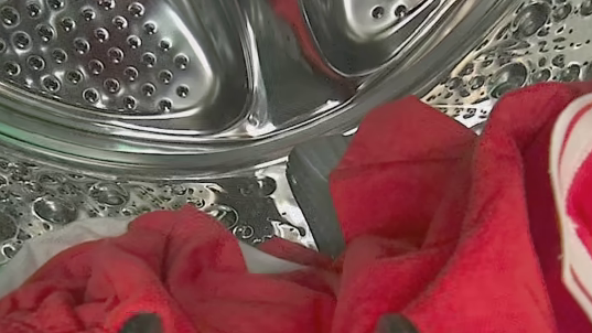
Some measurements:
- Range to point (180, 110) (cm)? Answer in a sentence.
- Judging by eye, point (180, 110) is 40.2 centimetres from the camera.
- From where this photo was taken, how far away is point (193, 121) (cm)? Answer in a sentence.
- In this image, the depth of point (193, 121) is roughly 40.7 centimetres.
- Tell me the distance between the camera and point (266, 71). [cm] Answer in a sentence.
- The distance from the camera to point (266, 71) is 39.8 centimetres.
